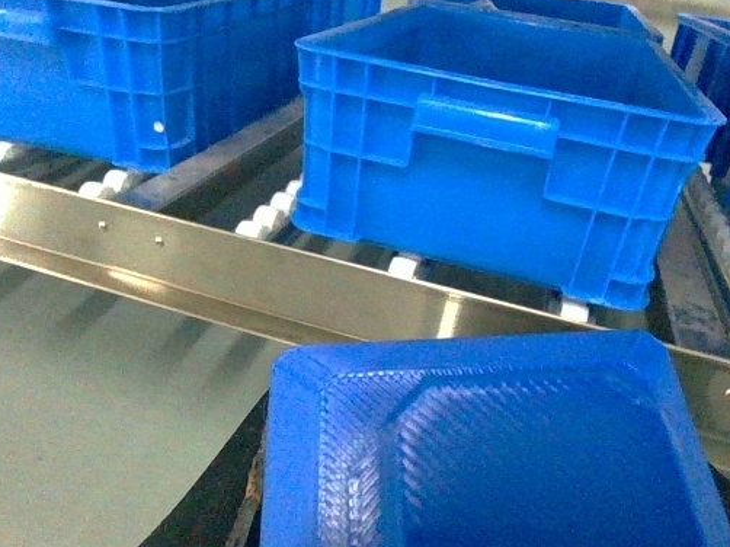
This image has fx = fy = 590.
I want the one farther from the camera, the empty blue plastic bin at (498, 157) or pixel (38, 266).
Pixel (38, 266).

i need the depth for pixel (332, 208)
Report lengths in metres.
Approx. 0.508 metres.

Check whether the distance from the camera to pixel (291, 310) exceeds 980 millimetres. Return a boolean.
False

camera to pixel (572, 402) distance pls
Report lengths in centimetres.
Approx. 6.5 centimetres.

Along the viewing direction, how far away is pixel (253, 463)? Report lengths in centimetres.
Approx. 7.1 centimetres.

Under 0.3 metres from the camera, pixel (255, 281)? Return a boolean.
False

